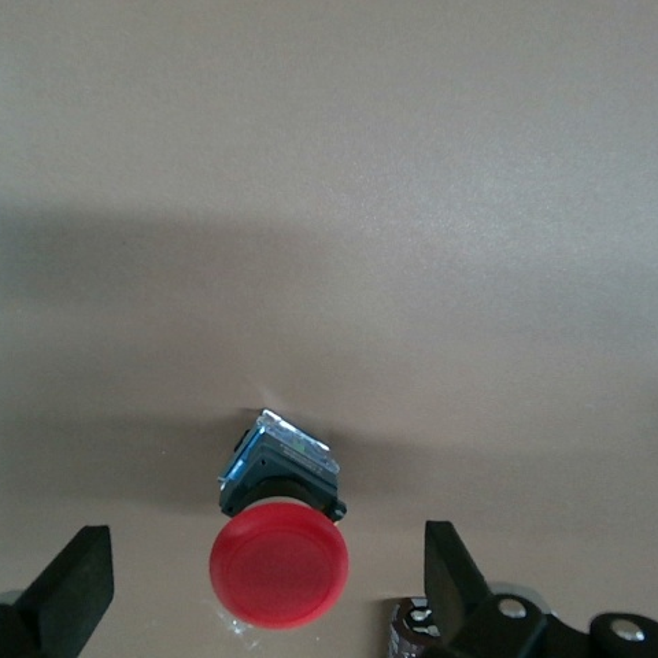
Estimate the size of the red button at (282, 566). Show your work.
Real size ≈ 3.8 cm
Opposite edges: (210, 566), (347, 566)
Size in the image = 347 − 210 = 137 px
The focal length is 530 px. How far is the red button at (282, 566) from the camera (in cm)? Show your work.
Distance from the camera = focal length × real size / size in the image = 530 × 3.8 / 137 = 14.7 cm
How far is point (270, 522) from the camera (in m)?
0.141
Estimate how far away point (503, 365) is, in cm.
21.4
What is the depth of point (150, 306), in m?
0.202
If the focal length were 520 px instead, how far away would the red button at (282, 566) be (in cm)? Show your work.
Distance from the camera = focal length × real size / size in the image = 520 × 3.8 / 137 = 14.4 cm
